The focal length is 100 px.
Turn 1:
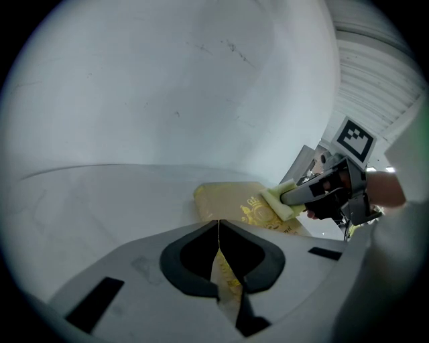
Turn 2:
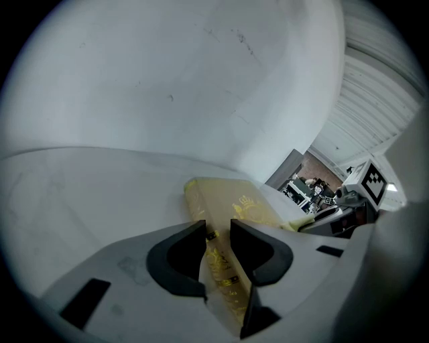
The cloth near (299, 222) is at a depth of 13.4 cm.
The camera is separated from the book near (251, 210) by 13.9 cm.
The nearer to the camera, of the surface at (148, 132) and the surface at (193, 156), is the surface at (148, 132).
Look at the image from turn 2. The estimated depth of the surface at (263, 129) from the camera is 36.2 cm.
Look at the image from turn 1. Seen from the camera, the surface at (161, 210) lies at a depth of 14.4 cm.
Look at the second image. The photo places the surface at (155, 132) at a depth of 18.3 cm.
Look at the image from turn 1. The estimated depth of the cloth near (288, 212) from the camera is 14.3 cm.
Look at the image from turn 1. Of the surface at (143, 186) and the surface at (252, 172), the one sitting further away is the surface at (252, 172).
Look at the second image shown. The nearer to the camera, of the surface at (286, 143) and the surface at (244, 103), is the surface at (244, 103).
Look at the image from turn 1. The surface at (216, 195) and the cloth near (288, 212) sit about 12.5 cm from each other.
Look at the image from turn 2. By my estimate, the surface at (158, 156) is 20.7 cm from the camera.
